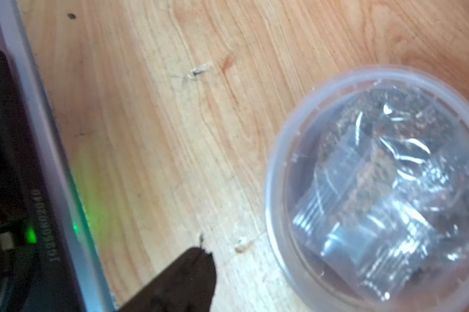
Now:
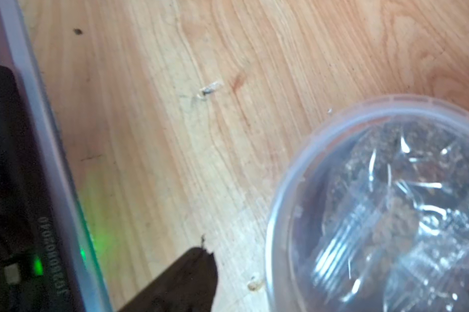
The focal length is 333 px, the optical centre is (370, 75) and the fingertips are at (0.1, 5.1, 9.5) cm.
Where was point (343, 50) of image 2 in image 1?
[325, 34]
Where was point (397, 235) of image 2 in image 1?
[378, 180]
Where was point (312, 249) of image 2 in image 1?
[304, 191]
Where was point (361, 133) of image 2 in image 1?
[350, 97]
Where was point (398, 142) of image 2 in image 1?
[382, 105]
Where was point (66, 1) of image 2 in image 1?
out of view
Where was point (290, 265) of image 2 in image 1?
[286, 208]
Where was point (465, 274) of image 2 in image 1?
[433, 213]
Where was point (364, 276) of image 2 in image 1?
[349, 214]
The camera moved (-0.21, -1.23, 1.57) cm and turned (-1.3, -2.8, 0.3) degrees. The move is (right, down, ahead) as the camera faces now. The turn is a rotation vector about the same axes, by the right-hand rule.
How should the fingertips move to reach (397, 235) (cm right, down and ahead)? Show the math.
Same point in image 1: (378, 180)
Lens distortion: small
Corrected for the turn = (378, 180) rotated by (1.3, 2.8, -0.3) degrees = (395, 172)
Disparity in y = 172 - 235 = -63 px
Pixels from centre = 172 - 75 = 97 px
Depth = (focal length * move down - pixels from centre * move ahead) / disparity = (333 * (-1.23) - 97 * 1.57) / (-63) = (-409.59 - 152.29) / (-63) = -561.88 / (-63) = 8.9 cm
Right of the camera ≈ 0.7 cm
Down from the camera ≈ 4.0 cm
From the fingertips = (right, down, depth) - fingertips = (0.7, 4.0, 8.9) - (0.1, 5.1, 9.5) = (0.6, -1.1, -0.6) cm
Would the fingertips close on that exact spot? maybe
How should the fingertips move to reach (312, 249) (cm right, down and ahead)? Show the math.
Same point in image 1: (304, 191)
Lens distortion: small
Corrected for the turn = (304, 191) rotated by (1.3, 2.8, -0.3) degrees = (322, 182)
Disparity in y = 182 - 249 = -67 px
Pixels from centre = 182 - 75 = 107 px
Depth = (focal length * move down - pixels from centre * move ahead) / disparity = (333 * (-1.23) - 107 * 1.57) / (-67) = (-409.59 - 167.99) / (-67) = -577.58 / (-67) = 8.6 cm
Right of the camera ≈ -1.5 cm
Down from the camera ≈ 4.2 cm
From the fingertips = (right, down, depth) - fingertips = (-1.5, 4.2, 8.6) - (0.1, 5.1, 9.5) = (-1.6, -0.9, -0.9) cm
Would the fingertips close on that exact spot? maybe
